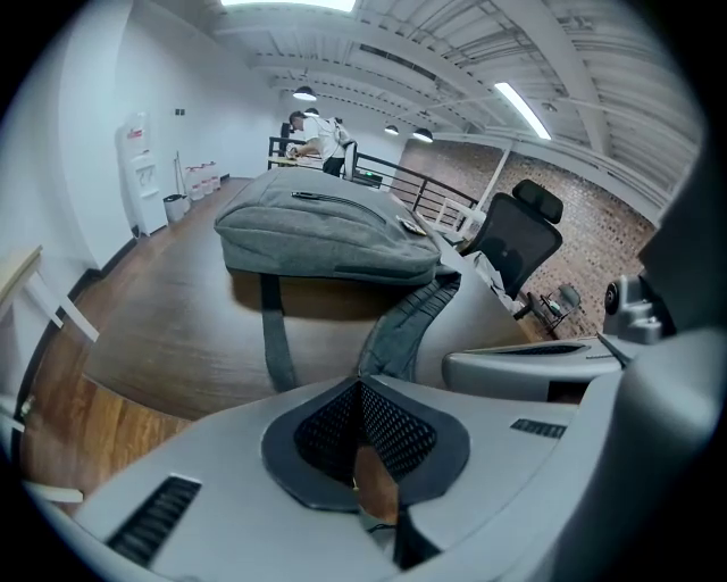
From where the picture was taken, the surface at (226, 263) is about 24.4 cm away.
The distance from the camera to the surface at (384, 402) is 7.8 cm.
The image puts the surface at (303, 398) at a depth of 7.9 cm.
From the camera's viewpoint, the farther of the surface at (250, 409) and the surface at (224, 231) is the surface at (224, 231).
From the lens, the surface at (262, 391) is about 15.4 cm away.
